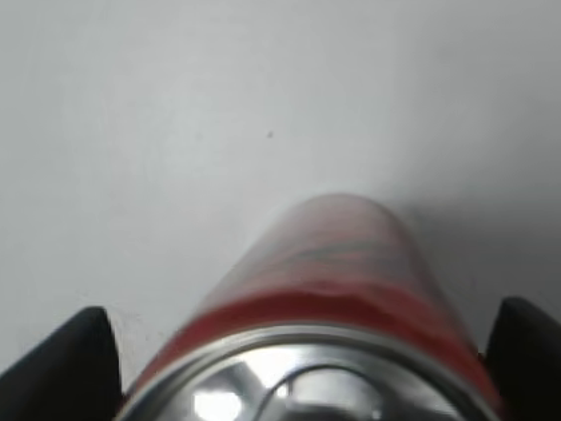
Query: Depth comparison between pixel (x=246, y=35) and pixel (x=365, y=389): which is farther?
Result: Pixel (x=246, y=35) is the more distant one.
Query: At what distance from the camera does pixel (x=473, y=334) appear?
Result: Looks like 20.3 cm.
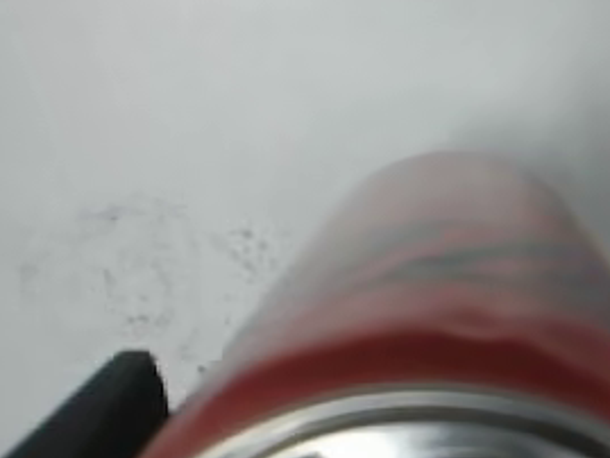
Query: At what distance from the camera does pixel (x=184, y=302) appear?
Result: Looks like 26.7 cm.
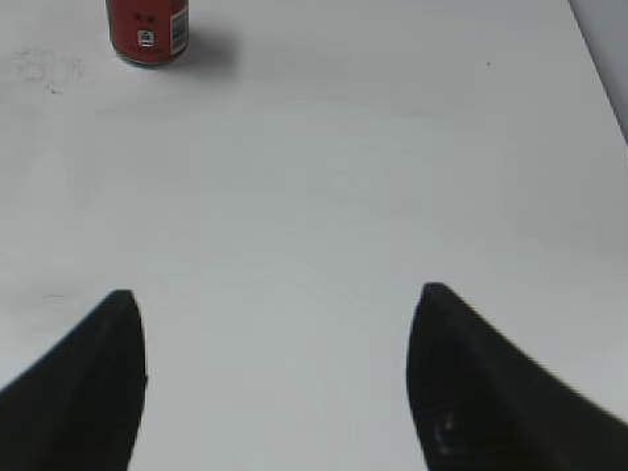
Query: At what distance from the camera does pixel (x=152, y=268) appear?
Result: Looks like 35.2 cm.
